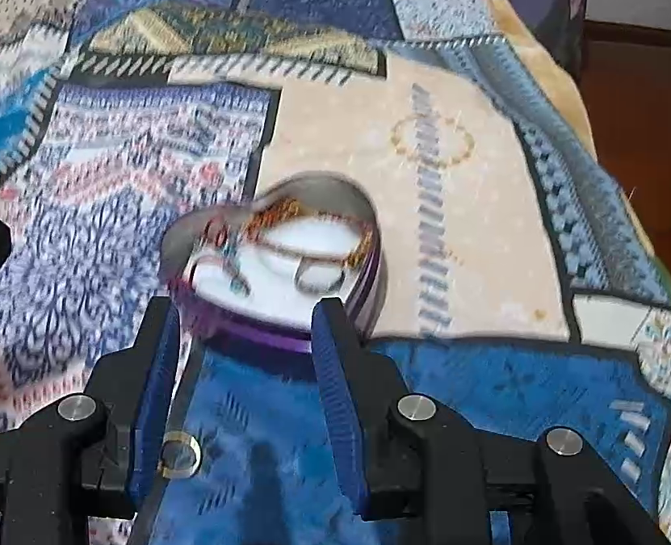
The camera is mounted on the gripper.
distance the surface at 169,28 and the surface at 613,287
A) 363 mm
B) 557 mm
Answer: A
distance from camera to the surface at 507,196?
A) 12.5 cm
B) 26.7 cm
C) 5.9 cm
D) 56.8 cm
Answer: B
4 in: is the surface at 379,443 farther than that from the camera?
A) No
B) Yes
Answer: A
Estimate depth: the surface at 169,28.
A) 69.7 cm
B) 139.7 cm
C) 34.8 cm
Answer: C
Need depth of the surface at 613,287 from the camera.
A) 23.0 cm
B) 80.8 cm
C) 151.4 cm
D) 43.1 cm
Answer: A
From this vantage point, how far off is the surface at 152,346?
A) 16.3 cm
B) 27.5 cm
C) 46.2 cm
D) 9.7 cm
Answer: D
